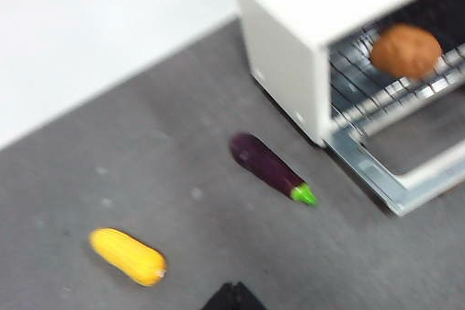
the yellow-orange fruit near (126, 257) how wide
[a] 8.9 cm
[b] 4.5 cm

[b]

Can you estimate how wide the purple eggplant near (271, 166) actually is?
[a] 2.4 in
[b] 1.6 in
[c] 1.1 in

[b]

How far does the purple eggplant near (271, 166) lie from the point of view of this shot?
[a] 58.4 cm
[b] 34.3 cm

[a]

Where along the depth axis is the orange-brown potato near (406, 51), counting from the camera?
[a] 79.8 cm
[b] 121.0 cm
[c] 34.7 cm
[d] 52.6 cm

[d]

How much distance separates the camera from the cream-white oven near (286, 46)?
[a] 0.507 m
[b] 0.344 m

[a]

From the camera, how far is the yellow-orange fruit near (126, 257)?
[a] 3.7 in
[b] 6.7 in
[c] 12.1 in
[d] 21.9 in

[d]

